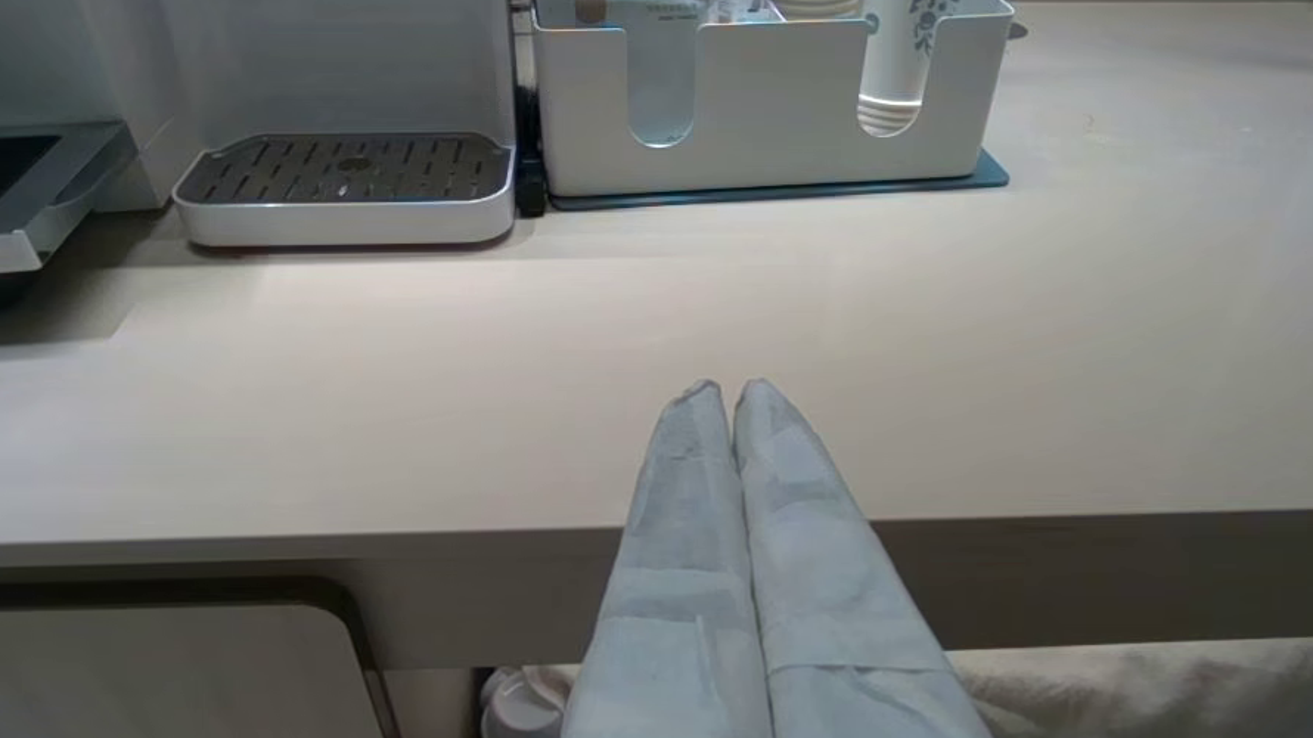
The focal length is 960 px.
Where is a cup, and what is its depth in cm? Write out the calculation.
Pixel: (905, 52)
Edge pixels: (861, 7), (945, 15)
Size in pixels = √((945 - 861)² + (15 - 7)²) = 84 px
Physical size ≈ 4.8 cm
Distance = focal length × physical size / size in pixels = 960 × 4.8 / 84 = 54.9 cm
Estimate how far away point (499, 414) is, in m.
0.442
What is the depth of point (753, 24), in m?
0.536
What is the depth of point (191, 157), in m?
0.577
